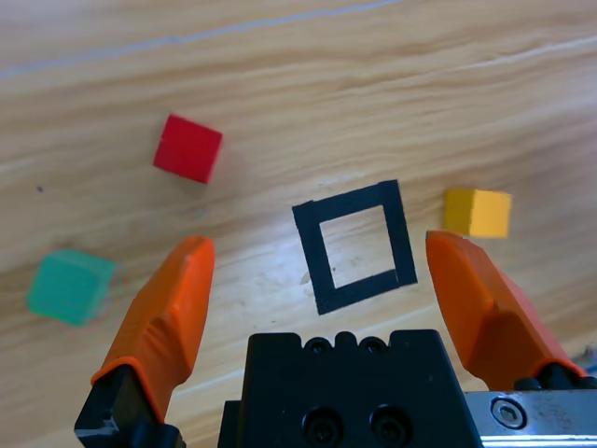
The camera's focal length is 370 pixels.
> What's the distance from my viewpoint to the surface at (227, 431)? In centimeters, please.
About 7.0 cm.
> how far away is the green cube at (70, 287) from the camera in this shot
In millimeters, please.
About 256 mm.
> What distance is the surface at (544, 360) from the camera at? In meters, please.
About 0.082 m.
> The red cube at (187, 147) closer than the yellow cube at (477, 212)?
Yes.
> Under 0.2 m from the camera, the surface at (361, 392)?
Yes.
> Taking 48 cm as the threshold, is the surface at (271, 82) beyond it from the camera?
No.
